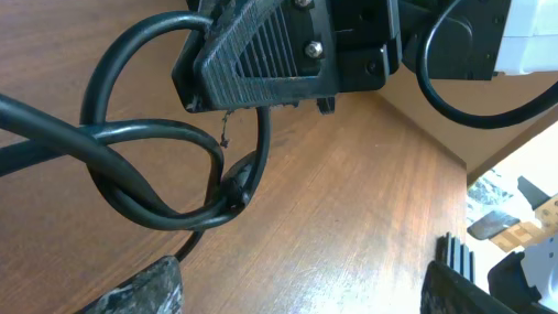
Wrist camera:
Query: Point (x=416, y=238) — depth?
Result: 585 millimeters
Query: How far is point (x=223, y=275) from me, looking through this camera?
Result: 391 millimeters
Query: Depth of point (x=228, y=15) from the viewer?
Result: 121 millimeters
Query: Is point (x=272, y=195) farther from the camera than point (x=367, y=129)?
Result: No
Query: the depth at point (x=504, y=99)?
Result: 789 millimeters
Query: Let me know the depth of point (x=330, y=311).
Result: 420 millimeters
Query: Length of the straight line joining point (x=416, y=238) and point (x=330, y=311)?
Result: 241 millimeters
